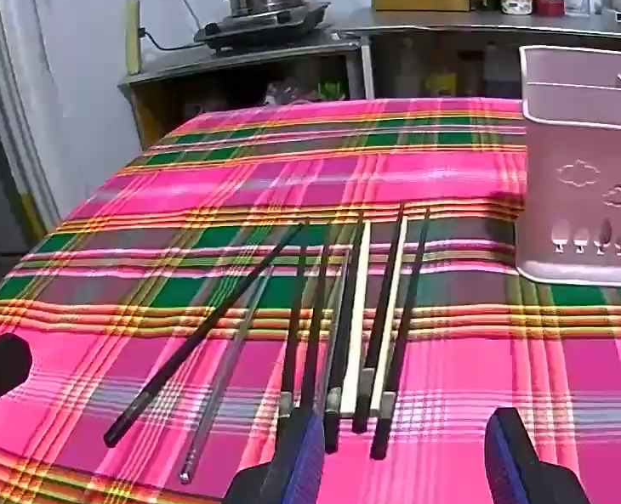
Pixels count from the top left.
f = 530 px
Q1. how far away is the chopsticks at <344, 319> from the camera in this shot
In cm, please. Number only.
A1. 31.7

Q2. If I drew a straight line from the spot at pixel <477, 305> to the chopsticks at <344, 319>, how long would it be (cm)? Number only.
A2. 8.2

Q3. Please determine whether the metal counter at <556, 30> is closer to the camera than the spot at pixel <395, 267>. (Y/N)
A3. N

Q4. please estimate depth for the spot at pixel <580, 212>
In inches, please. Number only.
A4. 11.4

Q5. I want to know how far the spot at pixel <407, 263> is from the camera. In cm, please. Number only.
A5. 36.2

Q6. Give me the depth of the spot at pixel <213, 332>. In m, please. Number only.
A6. 0.335

